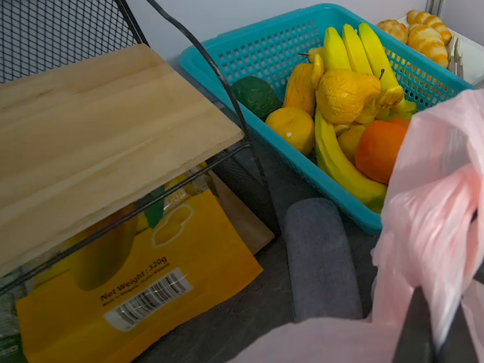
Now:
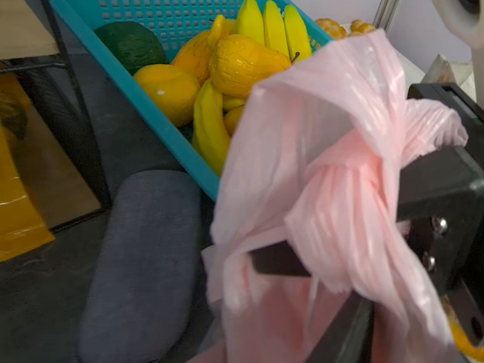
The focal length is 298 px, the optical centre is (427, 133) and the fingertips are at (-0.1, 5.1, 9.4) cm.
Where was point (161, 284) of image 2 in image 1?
[339, 292]
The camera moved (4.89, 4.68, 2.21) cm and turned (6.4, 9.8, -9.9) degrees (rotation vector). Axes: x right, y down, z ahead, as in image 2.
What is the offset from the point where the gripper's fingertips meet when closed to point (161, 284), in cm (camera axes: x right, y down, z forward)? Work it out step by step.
Match in image 1: (339, 292)
Lens distortion: small
Corrected for the turn = (339, 292) rotated by (-6.4, -9.8, 9.9) degrees = (237, 327)
Parallax in x = 237 − 161 = 76 px
Pixels from centre = 237 − 427 = -190 px
Depth = (focal length × move right − pixels from centre × move ahead) / parallax = (298 × 4.89 − (-190) × 2.21) / 76 = (1457.22 − (-419.9)) / 76 = 1877.12 / 76 = 24.7 cm
Right of the camera ≈ -22.1 cm
Down from the camera ≈ 11.8 cm
Offset = (right, down, depth) − fingertips = (-22.1, 11.8, 24.7) − (-0.1, 5.1, 9.4) = (-22.0, 6.7, 15.3) cm
Between the fingers? no
